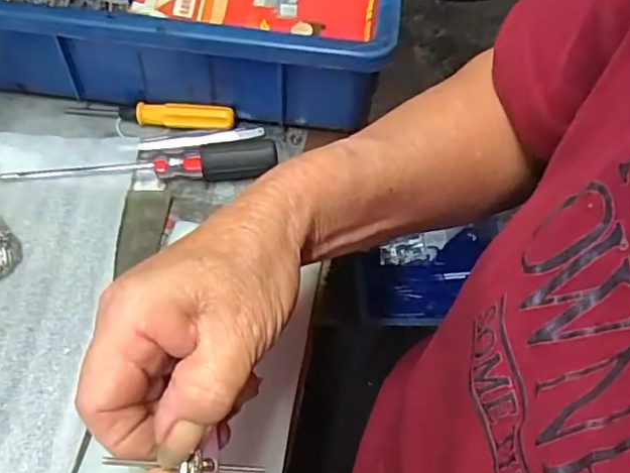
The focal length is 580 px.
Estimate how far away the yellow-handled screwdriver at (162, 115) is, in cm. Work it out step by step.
Opposite edges: (67, 112), (236, 116)
Real size across the line of sight ≈ 11.8 cm
Size in pixels = √((236 − 67)² + (116 − 112)²) = 169 px
Depth = focal length × real size / size in pixels = 580 × 11.8 / 169 = 40.5 cm
